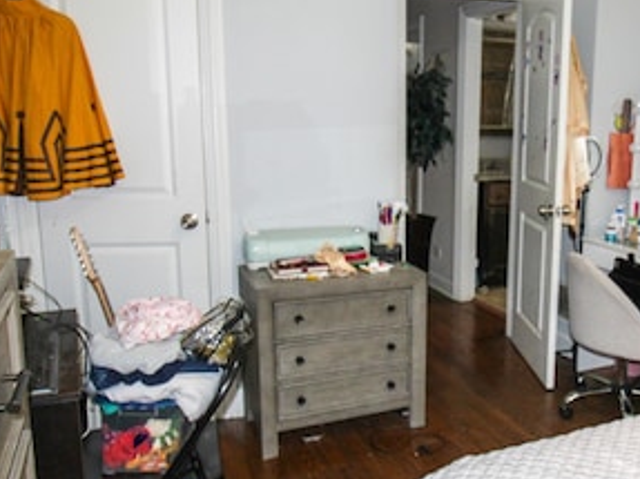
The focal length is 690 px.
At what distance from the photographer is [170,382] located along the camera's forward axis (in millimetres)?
2066

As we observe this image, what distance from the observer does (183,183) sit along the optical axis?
10.0 feet

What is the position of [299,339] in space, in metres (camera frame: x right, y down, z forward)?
(-0.06, 0.40, 2.79)

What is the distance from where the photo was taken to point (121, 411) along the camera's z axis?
81.5 inches

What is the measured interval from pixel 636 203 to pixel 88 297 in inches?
104

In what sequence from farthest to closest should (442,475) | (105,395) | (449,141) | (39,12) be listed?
(449,141) → (39,12) → (105,395) → (442,475)

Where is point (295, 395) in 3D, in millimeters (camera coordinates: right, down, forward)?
(-82, 629, 2827)

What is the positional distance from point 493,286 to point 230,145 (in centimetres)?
295

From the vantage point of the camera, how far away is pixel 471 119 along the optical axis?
15.5ft

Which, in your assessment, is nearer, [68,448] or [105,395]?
[68,448]

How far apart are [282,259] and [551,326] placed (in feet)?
4.40

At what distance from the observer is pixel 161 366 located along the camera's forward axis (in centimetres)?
210

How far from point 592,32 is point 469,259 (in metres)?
1.91

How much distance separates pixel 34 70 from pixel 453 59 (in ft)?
9.48

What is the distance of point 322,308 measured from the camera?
2795 mm

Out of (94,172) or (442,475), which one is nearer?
(442,475)

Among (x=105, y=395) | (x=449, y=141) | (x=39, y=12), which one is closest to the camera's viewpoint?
(x=105, y=395)

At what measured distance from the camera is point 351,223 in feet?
10.9

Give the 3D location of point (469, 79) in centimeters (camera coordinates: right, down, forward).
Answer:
(104, -111, 468)

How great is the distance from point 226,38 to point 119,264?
3.40ft

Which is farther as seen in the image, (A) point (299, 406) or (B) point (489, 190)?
(B) point (489, 190)

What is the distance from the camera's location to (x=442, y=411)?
10.4ft

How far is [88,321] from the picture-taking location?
3.08 m
